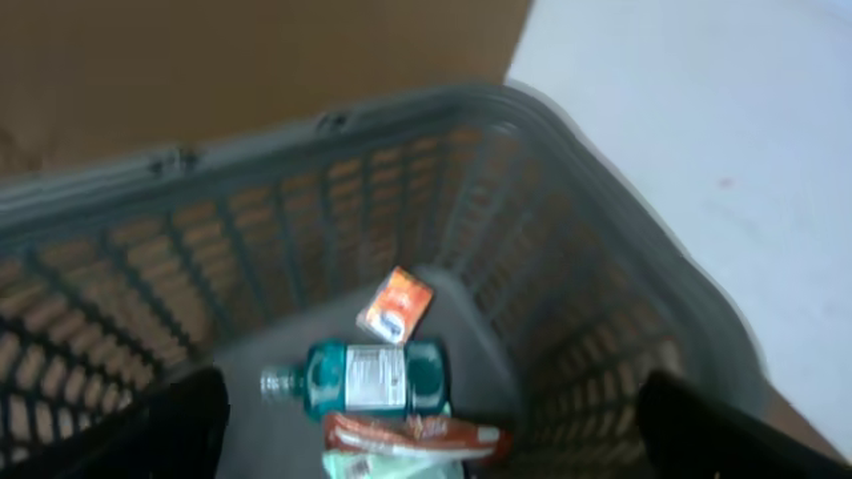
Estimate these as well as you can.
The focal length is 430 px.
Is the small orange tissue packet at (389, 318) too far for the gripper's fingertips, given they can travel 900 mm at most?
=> no
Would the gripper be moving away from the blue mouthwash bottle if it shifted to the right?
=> yes
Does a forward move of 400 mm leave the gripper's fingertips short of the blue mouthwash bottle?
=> no
